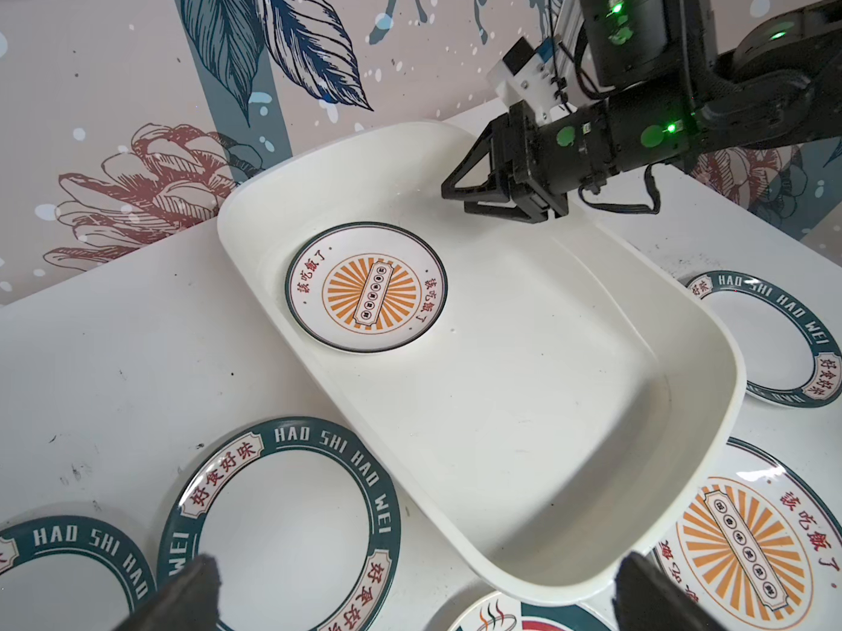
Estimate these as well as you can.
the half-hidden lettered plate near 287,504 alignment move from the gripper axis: 104 mm to the left / 181 mm down
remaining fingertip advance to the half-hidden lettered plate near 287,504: 187 mm
